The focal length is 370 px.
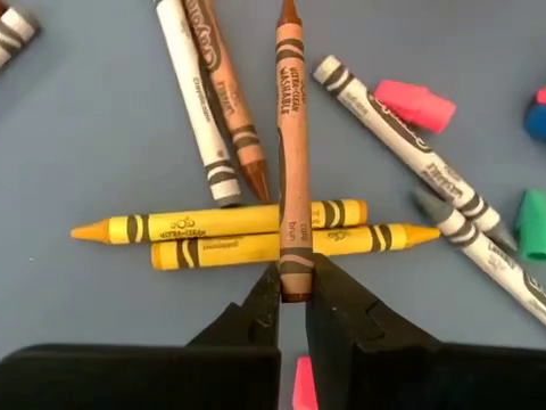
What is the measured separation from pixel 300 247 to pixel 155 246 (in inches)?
1.73

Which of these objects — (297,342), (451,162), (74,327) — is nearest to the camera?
(297,342)

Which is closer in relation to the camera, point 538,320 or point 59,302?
point 59,302

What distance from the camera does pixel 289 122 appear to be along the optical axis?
3.98 inches

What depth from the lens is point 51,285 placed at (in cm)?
10.9

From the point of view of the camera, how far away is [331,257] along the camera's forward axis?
4.84 inches

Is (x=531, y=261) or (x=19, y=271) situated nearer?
(x=19, y=271)

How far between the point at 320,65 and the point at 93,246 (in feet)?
0.302

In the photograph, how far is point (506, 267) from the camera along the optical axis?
4.88 inches

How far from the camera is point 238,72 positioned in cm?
12.2

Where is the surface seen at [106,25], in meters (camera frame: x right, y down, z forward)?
(-0.055, -0.059, 0.117)

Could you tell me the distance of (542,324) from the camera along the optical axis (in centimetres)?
13.3

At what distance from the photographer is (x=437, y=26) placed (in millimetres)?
135

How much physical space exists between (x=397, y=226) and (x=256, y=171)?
4.7 cm

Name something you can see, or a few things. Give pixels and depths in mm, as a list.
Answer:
- brown crayon [290,124]: 101 mm

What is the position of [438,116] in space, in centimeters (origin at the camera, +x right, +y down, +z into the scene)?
(5.2, -2.8, 12.1)

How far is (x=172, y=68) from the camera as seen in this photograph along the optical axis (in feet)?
0.391

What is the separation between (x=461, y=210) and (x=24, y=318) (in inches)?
5.63
